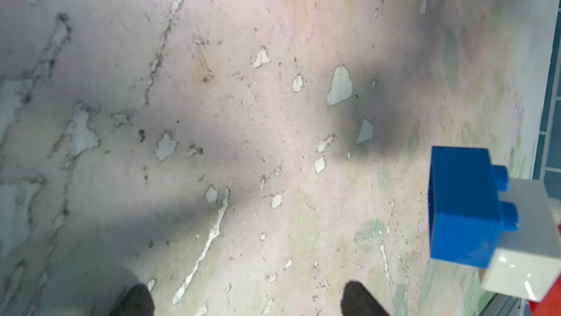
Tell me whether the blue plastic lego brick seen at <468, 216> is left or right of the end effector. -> right
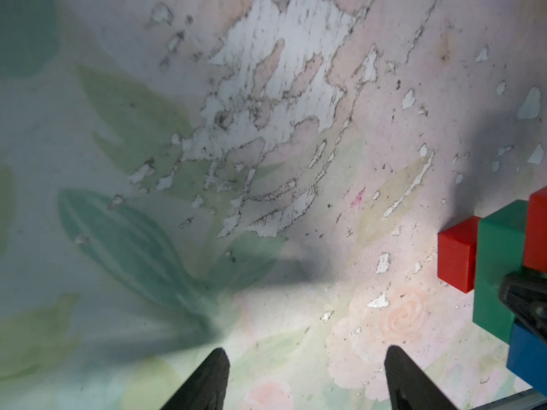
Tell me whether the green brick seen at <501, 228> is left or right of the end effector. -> right
